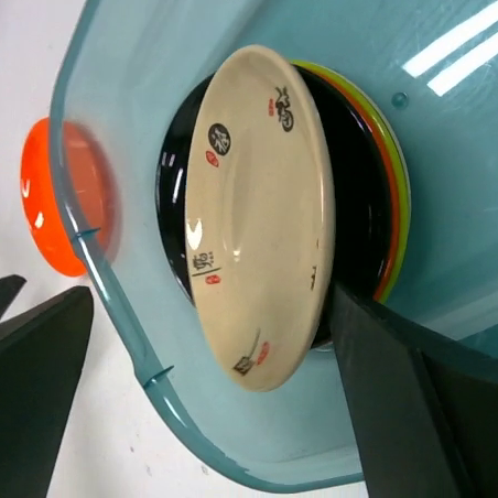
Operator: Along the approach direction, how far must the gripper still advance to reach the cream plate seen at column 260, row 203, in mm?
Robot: Looks like 42 mm.
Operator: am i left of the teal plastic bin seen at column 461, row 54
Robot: yep
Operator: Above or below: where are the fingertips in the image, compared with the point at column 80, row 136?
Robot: The fingertips appear below the point at column 80, row 136 in the image.
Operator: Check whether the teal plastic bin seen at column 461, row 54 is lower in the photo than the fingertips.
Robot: Nope.
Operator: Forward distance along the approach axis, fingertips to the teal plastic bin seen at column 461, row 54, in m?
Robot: About 0.098 m along the axis.
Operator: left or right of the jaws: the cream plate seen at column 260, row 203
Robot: That's right.
